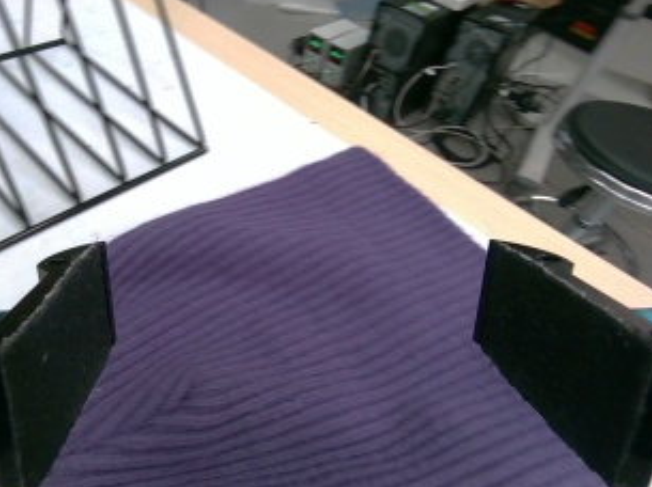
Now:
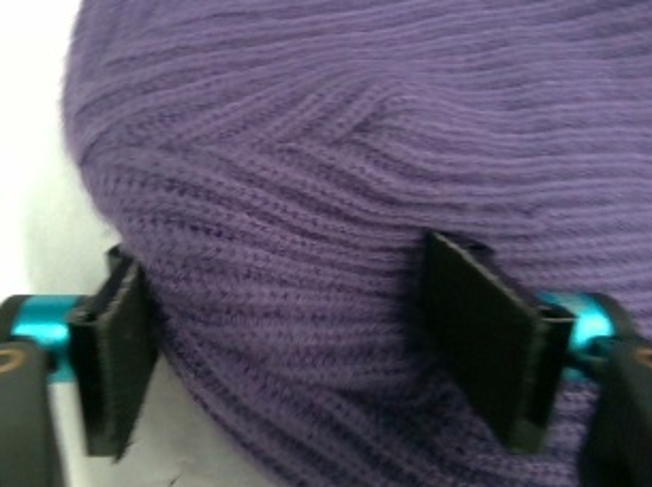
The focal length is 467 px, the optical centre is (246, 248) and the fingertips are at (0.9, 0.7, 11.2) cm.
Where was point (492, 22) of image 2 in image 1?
[249, 310]
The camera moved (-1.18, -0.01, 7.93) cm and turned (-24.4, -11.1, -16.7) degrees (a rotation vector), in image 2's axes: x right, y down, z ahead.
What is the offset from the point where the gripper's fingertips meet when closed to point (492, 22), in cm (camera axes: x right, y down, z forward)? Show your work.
Match in image 1: (249, 310)
Lens distortion: small
Without the rotation = (249, 310) rotated by (24.4, 11.1, 16.7) degrees = (354, 120)
Parallax in x = 354 - 492 = -138 px
Pixels from centre = 354 - 246 = 108 px
Depth = (focal length * move right - pixels from centre * move ahead) / parallax = (467 * (-1.18) - 108 * 7.93) / (-138) = (-551.06 - 856.44) / (-138) = -1407.5 / (-138) = 10.2 cm
Right of the camera = (x - centre x) * depth / focal length = (492 - 246) * 10.2 / 467 = 5.4 cm
Down from the camera = (y - centre y) * depth / focal length = (22 - 248) * 10.2 / 467 = -4.9 cm
From the fingertips = (right, down, depth) - fingertips = (5.4, -4.9, 10.2) - (0.9, 0.7, 11.2) = (4.5, -5.6, -1.0) cm
Between the fingers? no
